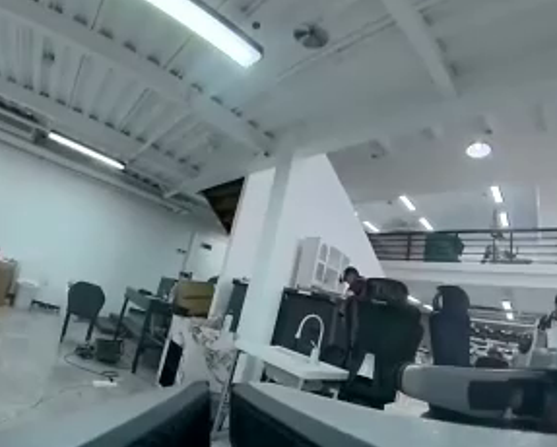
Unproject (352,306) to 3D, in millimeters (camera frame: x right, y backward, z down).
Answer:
(534, -2059, 578)

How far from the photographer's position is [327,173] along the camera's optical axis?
4610 mm

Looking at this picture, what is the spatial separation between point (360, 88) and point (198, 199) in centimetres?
364.2

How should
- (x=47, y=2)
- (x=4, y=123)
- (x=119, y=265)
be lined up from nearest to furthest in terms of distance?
(x=47, y=2) < (x=4, y=123) < (x=119, y=265)

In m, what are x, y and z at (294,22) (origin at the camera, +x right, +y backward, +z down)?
(0.150, -1.809, -1.352)

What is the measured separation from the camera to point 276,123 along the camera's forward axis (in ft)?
9.737

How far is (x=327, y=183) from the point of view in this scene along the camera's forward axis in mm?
4591

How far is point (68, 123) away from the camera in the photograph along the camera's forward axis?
304.7 cm

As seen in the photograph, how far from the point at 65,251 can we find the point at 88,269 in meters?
0.496

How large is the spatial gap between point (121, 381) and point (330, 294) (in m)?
2.071

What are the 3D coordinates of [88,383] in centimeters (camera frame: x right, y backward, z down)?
(-155.6, -192.1, 136.6)

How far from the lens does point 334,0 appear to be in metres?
1.604

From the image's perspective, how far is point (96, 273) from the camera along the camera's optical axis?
4281mm

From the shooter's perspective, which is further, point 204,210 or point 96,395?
point 204,210

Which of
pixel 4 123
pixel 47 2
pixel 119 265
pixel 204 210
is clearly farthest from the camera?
pixel 204 210

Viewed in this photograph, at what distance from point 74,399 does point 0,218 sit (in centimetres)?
344.9

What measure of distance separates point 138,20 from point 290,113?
1.567 metres

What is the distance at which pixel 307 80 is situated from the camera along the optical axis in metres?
2.328

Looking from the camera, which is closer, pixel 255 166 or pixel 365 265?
pixel 255 166

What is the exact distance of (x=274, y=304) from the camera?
2539mm

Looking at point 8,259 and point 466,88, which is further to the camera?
point 8,259

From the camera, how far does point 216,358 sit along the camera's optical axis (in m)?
2.237

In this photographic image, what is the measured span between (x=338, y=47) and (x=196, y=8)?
103.5 centimetres
